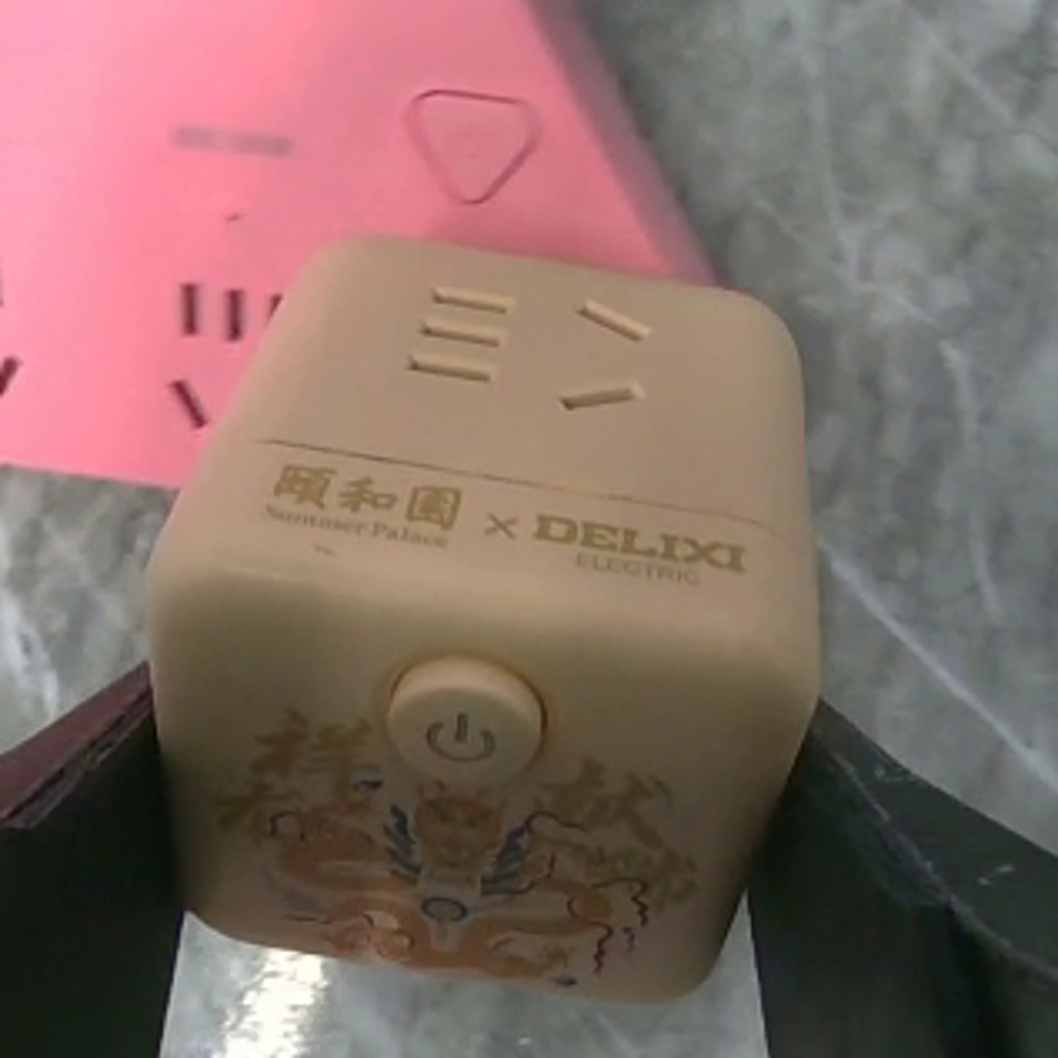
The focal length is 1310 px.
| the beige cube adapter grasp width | 2.2 in |
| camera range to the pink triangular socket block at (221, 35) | 6.3 in |
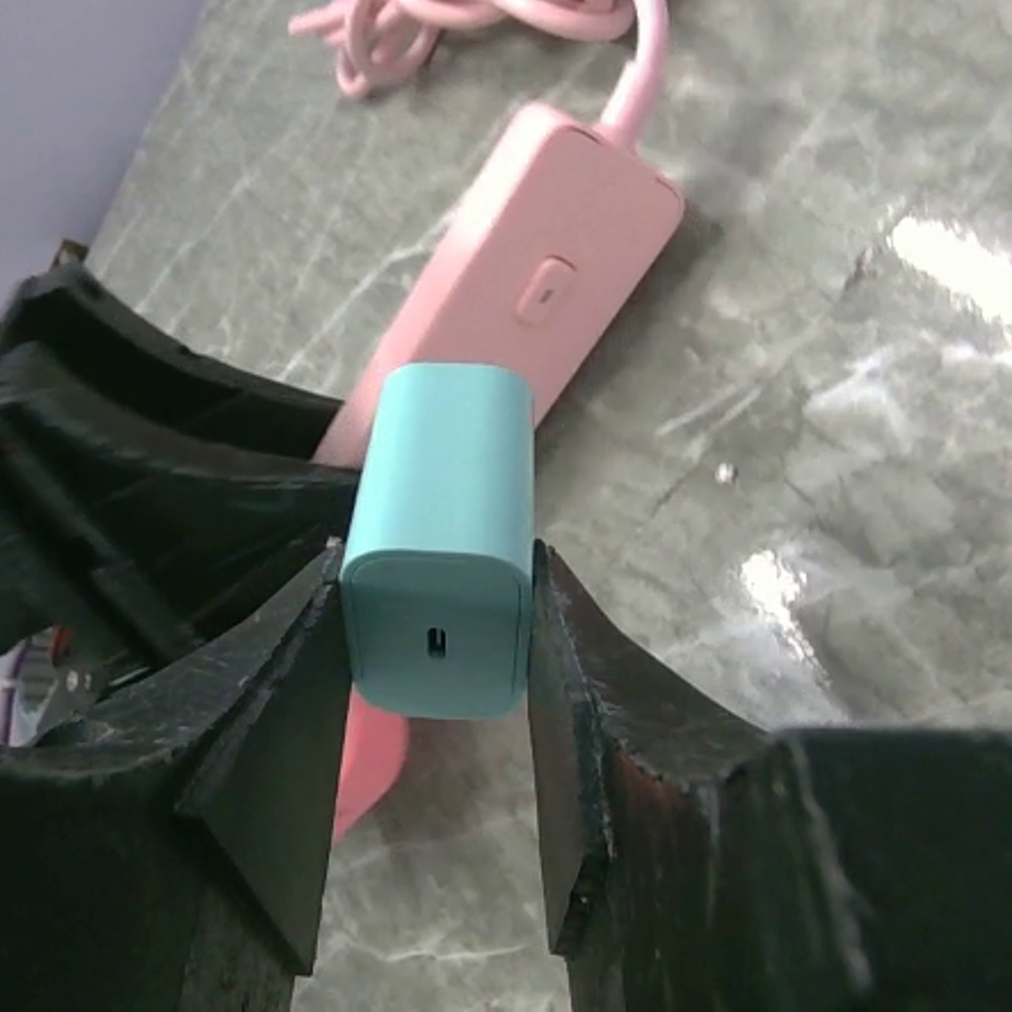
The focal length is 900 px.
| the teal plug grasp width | 1.0 in |
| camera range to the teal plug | 4.9 in |
